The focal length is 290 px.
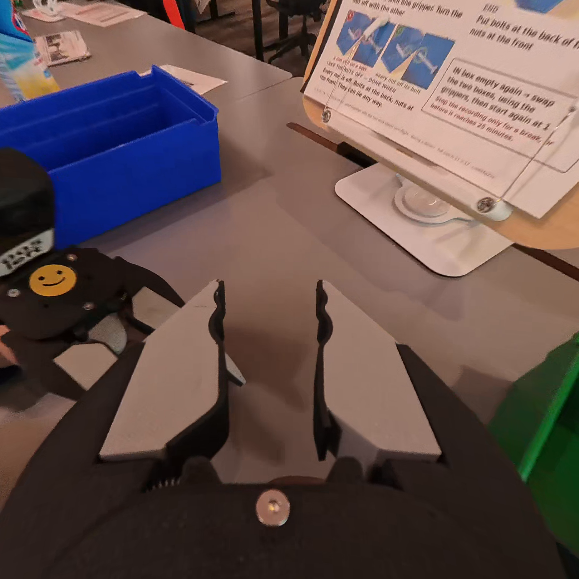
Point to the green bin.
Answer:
(567, 405)

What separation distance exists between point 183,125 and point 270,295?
23.9cm

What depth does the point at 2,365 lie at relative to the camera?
0.24 m

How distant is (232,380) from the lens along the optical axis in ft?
0.65

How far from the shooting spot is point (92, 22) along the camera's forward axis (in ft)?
3.29

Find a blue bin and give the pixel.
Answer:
(106,144)

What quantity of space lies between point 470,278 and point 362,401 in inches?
13.53

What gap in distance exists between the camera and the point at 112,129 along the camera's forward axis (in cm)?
49.1

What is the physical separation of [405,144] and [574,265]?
265 millimetres

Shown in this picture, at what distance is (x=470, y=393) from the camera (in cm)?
27.2

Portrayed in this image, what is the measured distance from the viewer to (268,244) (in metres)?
0.39

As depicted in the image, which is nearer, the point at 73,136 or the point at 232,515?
the point at 232,515

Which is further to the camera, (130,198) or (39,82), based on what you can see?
(39,82)

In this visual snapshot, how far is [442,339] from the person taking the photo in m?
0.31

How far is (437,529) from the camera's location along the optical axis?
46 millimetres

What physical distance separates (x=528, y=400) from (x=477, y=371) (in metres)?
0.08

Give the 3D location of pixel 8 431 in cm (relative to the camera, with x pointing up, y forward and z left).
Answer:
(-13.2, 24.0, 26.0)

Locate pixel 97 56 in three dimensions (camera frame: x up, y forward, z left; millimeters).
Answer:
(640, 816, 536)

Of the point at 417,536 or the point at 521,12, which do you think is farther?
the point at 521,12
